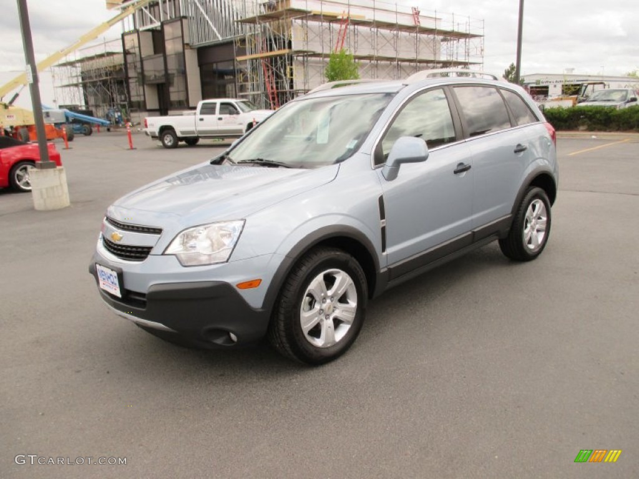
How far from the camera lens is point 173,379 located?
3.28 meters

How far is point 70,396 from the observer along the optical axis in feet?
10.3

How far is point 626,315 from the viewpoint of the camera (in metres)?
3.92

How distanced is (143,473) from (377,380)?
1.40m

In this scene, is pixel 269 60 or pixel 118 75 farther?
pixel 118 75

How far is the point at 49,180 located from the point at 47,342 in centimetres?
611

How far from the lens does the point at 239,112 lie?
22.1 m

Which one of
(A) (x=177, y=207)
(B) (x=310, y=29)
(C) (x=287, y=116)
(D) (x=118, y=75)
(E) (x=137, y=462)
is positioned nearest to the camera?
(E) (x=137, y=462)

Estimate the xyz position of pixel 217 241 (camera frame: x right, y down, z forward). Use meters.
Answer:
(-0.56, 0.01, 2.89)

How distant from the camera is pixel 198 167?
4.41m

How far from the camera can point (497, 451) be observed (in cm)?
249

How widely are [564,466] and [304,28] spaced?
30.1 meters

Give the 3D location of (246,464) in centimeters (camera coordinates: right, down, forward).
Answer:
(-34, 107, 247)

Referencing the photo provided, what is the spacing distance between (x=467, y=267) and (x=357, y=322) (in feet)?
6.99

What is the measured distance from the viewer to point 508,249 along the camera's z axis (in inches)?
201

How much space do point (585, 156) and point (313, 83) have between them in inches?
805

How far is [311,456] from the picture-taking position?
8.25 ft

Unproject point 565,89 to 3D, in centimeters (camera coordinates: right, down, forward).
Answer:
(2055, -1256, 4378)

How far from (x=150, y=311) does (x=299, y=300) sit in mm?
852

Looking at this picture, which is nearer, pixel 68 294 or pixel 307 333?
pixel 307 333

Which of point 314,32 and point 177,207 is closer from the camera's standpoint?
point 177,207

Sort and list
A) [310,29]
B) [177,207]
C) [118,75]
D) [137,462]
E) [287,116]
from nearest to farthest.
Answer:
[137,462] → [177,207] → [287,116] → [310,29] → [118,75]

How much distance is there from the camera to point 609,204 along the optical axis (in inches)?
308
